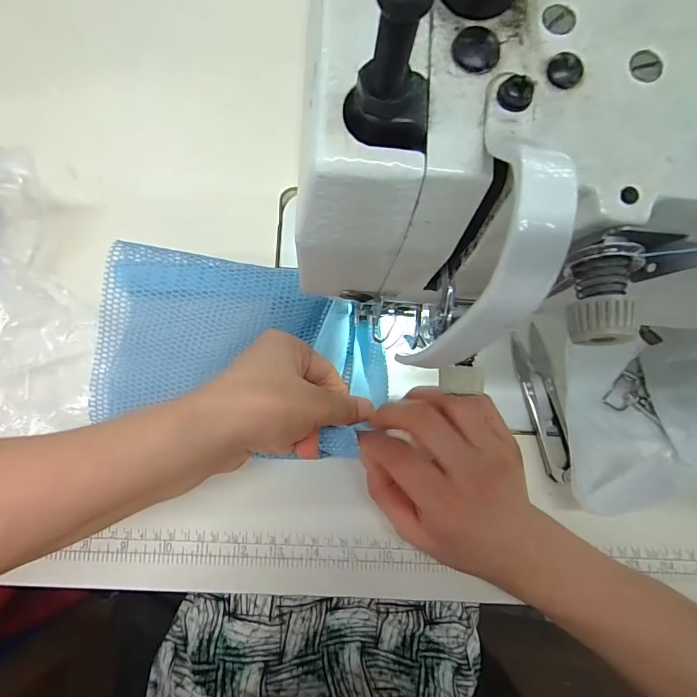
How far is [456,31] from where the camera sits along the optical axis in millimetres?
101

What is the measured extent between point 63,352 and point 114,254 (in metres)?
0.089

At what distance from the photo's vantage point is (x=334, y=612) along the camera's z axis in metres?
0.401

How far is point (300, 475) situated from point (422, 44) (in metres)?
0.253

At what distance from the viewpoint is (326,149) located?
0.095 metres

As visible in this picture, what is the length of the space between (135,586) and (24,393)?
0.156 meters

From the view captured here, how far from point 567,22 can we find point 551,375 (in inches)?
9.87

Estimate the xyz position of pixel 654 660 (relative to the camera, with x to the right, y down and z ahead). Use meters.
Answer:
(0.192, 0.198, 0.249)

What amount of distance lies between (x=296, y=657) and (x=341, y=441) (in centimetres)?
28.0

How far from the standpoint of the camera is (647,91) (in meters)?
0.102

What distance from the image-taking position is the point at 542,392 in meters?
0.311

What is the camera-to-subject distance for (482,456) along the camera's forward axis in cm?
23.3

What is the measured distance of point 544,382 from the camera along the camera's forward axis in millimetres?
313

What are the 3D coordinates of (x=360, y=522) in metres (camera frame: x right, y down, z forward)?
(0.007, 0.128, 0.283)

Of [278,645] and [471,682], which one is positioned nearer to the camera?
[278,645]

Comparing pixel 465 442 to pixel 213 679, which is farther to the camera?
pixel 213 679

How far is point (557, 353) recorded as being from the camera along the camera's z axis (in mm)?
309

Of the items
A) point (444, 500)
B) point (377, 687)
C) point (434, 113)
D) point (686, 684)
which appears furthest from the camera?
point (377, 687)

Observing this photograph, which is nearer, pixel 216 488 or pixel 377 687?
pixel 216 488

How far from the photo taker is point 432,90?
0.322 ft

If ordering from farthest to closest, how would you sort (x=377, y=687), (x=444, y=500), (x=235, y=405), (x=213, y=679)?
(x=377, y=687)
(x=213, y=679)
(x=444, y=500)
(x=235, y=405)

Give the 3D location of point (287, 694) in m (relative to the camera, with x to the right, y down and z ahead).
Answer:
(-0.060, 0.337, 0.361)

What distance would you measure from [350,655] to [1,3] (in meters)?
0.689
